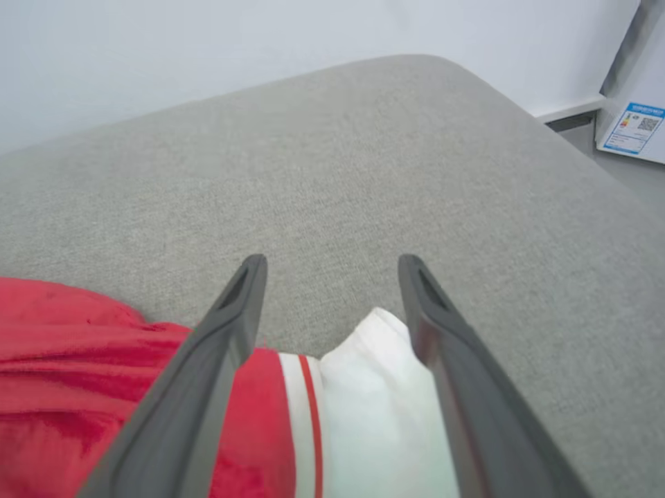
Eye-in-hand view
Question: The spot at pixel 457,182: more than 10 centimetres from the lens or not?
a: Yes
b: No
Answer: a

Question: is the camera less than 8 centimetres away from the shirt at pixel 25,360
a: No
b: Yes
Answer: a

Question: In this photo, does the sleeve at pixel 373,402 lie less than 22 centimetres from the point the shot was taken from?
a: No
b: Yes
Answer: b

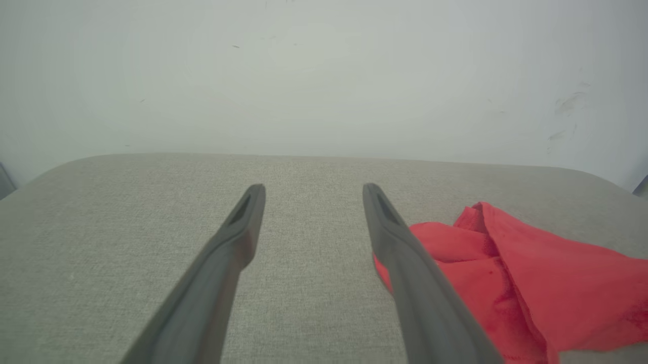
Question: The shirt at pixel 532,293: more than 30 centimetres from the lens or not?
a: Yes
b: No
Answer: b

Question: is the camera less than 40 centimetres away from the spot at pixel 471,94
a: Yes
b: No
Answer: b

Question: In this photo, does the spot at pixel 330,23 lie less than 80 centimetres from the point the shot was taken from?
a: Yes
b: No
Answer: a

